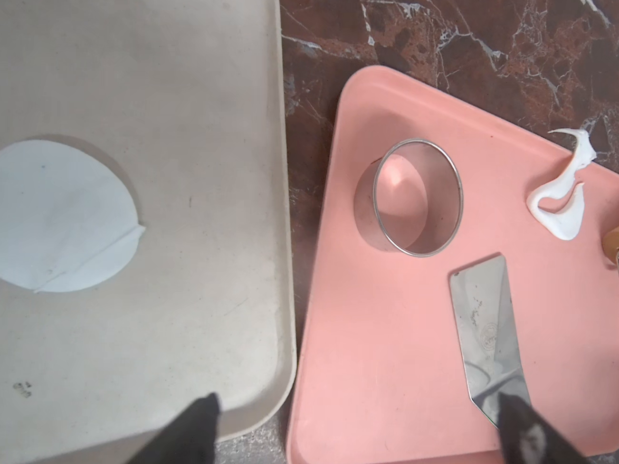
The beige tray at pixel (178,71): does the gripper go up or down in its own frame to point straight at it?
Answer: Up.
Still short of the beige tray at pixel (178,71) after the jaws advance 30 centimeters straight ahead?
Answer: No.
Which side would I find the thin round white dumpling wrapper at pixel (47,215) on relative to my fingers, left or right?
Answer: Left.
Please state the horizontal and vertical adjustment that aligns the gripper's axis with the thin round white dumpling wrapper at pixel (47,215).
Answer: Left by 14.9 centimeters, then up by 2.5 centimeters.
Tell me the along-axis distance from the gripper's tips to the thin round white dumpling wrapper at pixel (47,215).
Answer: 7.9 centimeters.
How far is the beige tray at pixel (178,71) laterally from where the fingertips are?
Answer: Left by 9.9 centimeters.
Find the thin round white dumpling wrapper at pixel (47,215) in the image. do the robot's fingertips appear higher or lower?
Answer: Lower.
